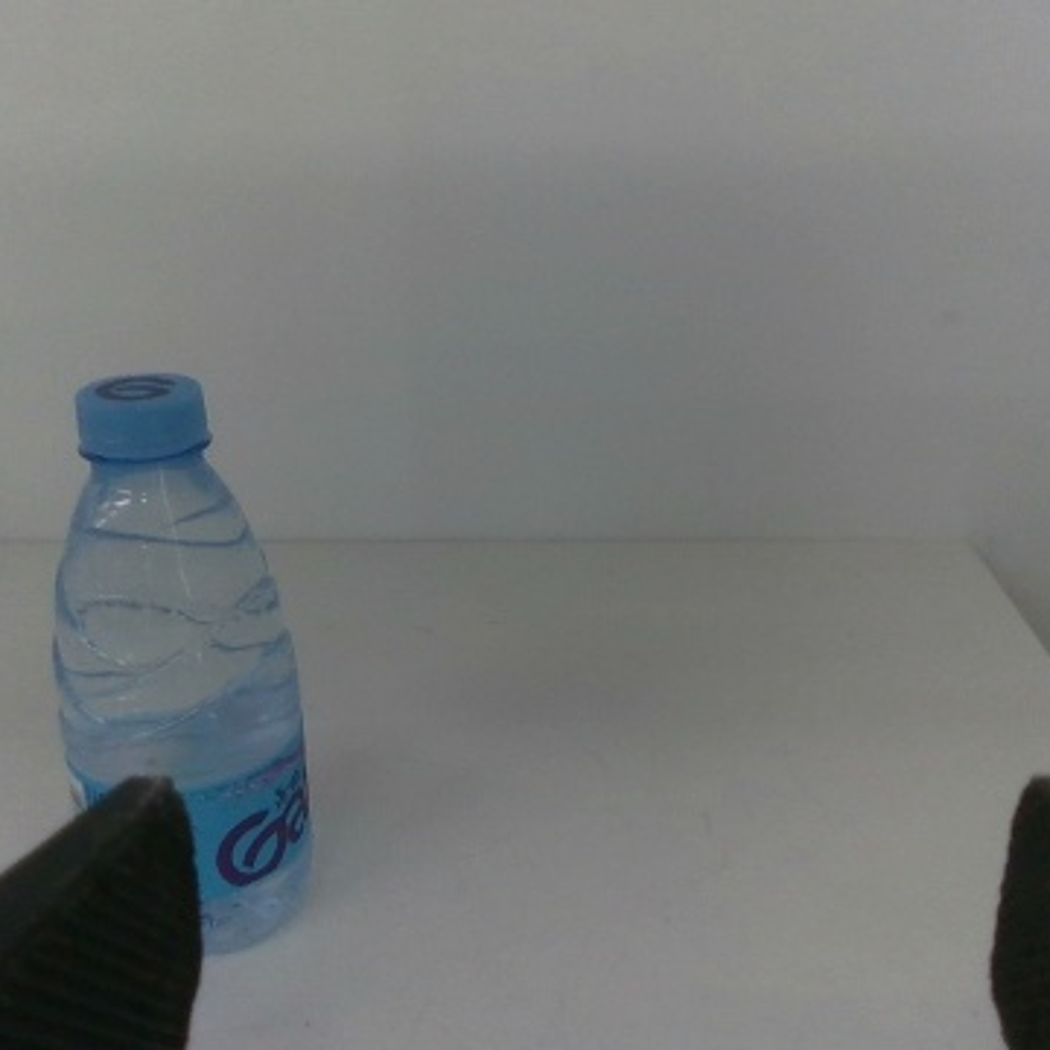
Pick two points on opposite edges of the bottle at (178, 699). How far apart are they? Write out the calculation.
True span ≈ 16.2 cm
Opposite edges: (140, 377), (209, 951)
Apparent span = sqrt((209 - 140)^2 + (951 - 377)^2) = 578 px
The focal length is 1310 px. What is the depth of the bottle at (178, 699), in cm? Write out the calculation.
Distance from the camera = focal length * true span / apparent span = 1310 * 16.2 / 578 = 36.7 cm
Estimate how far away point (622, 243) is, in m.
0.59
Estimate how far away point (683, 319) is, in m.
0.60
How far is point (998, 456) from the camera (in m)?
0.63
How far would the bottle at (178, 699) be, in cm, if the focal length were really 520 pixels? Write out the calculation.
Distance from the camera = focal length * true span / apparent span = 520 * 16.2 / 578 = 14.6 cm
